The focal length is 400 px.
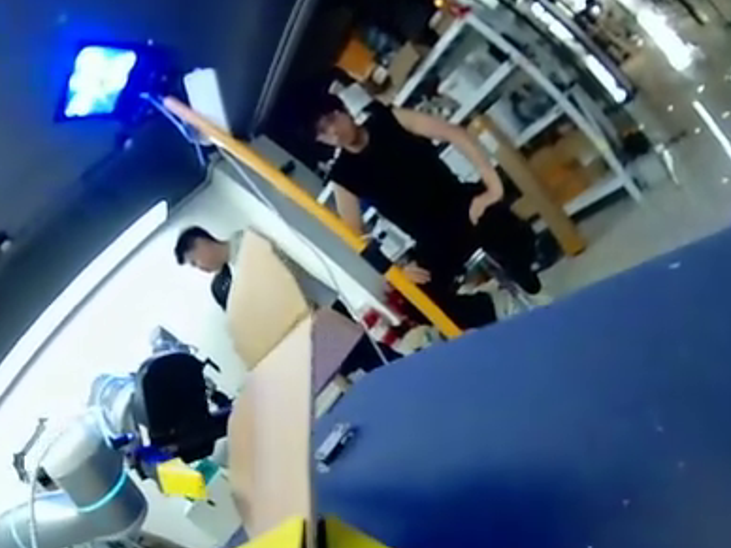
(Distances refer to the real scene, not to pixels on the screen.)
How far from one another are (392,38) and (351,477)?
248.3cm

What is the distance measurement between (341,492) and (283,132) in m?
3.872

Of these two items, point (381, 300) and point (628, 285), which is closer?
point (628, 285)

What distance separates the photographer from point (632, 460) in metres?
0.188

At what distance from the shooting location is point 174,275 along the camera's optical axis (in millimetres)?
3214

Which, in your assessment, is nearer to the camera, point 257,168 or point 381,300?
point 257,168

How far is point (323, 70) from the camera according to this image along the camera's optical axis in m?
3.325

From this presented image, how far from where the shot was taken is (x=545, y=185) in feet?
7.804

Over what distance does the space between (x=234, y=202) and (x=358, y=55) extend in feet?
6.464

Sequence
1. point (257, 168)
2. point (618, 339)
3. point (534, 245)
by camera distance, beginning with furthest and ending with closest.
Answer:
point (534, 245) → point (257, 168) → point (618, 339)

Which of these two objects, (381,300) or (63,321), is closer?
(63,321)

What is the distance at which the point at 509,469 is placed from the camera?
0.276 m

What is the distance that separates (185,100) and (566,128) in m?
2.105

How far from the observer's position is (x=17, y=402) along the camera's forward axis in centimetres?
218.0

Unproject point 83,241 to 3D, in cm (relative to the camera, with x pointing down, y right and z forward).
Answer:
(-41.9, -239.3, 280.8)

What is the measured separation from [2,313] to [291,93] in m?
3.318

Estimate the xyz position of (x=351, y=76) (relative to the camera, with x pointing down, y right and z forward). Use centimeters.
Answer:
(-145.7, -5.0, 262.7)

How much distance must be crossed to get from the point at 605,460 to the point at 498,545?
0.312 ft

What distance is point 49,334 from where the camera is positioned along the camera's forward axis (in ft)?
8.108

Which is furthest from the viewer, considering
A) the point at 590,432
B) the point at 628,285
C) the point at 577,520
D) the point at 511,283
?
the point at 511,283

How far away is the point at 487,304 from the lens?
64.48 inches

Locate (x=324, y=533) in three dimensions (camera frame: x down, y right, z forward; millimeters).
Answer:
(67, -9, 86)

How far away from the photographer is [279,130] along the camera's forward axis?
383.8 cm
